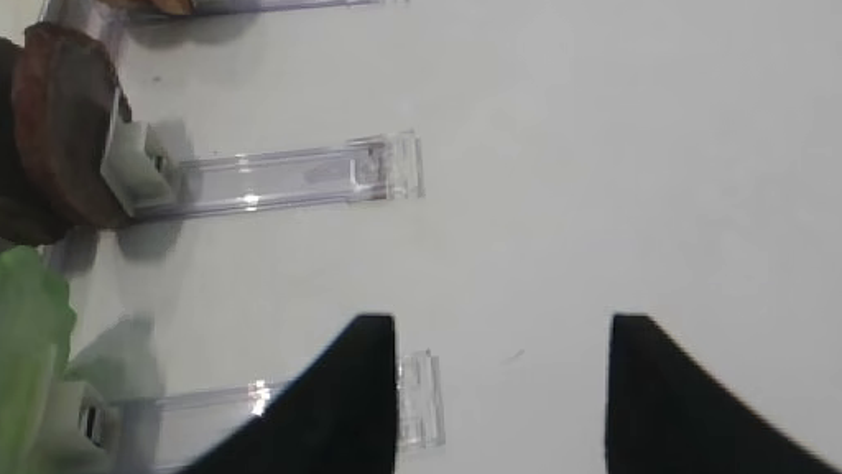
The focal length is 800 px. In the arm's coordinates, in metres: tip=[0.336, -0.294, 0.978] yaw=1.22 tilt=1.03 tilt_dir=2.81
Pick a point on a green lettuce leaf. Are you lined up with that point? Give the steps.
Green lettuce leaf: at (5, 376)
Spot straight below the gripper: below the picture
Offset right in the picture ≈ -0.168 m
Offset up in the picture ≈ 0.070 m
Picture right, in the arm's axes = (cos(yaw), sin(yaw)) = (cos(1.22), sin(1.22)) = (0.344, 0.939)
Picture up, in the arm's axes = (-sin(yaw), cos(yaw)) = (-0.939, 0.344)
Move = offset right × picture right + offset up × picture up = -0.168 × (0.344, 0.939) + 0.070 × (-0.939, 0.344) = (-0.124, -0.134) m
Goal = tip + move = (0.336, -0.294) + (-0.124, -0.134) = (0.212, -0.428) m
Distance to move = √((-0.124)² + (-0.134)²) = 0.183 m
Lined up (within 0.02 m)? 0.183 ≥ 0.02, so no
